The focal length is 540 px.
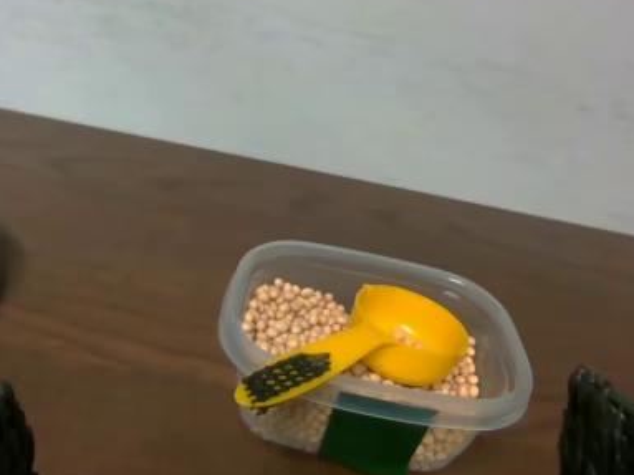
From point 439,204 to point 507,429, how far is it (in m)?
0.334

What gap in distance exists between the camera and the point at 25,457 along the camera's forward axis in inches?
3.71

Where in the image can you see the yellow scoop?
[398,336]

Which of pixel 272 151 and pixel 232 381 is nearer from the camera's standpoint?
pixel 232 381

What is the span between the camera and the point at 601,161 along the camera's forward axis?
2.077 feet

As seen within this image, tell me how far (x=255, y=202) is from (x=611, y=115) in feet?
1.321

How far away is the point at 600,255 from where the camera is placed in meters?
0.610

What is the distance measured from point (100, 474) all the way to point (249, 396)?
0.105 metres

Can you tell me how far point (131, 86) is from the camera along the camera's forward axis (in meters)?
0.574

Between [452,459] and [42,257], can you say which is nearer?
[452,459]

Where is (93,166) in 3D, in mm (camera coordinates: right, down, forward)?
(-221, -70, 517)

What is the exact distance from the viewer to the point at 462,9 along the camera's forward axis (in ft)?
1.796

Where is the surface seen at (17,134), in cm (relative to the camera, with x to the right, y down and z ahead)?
(-31.2, -10.7, 54.1)

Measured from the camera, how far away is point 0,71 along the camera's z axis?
1.849 feet

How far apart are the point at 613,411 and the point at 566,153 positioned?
0.606 meters

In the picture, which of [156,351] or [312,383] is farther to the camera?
[156,351]

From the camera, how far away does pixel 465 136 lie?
61.3 centimetres

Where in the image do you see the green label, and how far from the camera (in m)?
[371,447], 0.270 m

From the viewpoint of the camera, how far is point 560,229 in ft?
2.129
